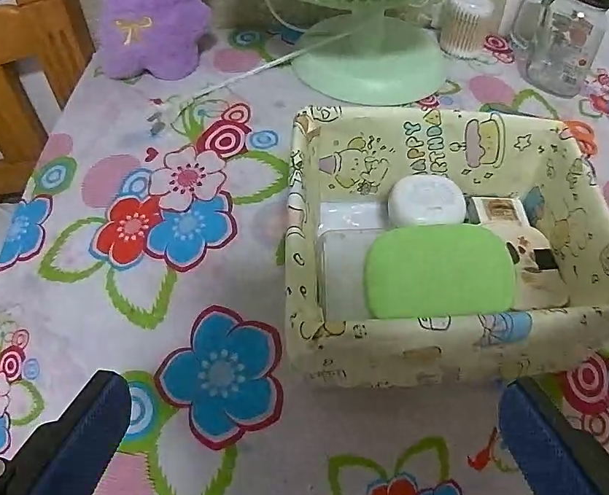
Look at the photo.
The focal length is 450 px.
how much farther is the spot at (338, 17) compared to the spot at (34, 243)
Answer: 147 millimetres.
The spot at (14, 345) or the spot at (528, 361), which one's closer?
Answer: The spot at (528, 361).
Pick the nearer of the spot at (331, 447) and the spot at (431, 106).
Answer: The spot at (331, 447).
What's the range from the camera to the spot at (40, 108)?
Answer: 600 millimetres.
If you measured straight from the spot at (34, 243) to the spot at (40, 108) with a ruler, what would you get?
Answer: 380 millimetres.
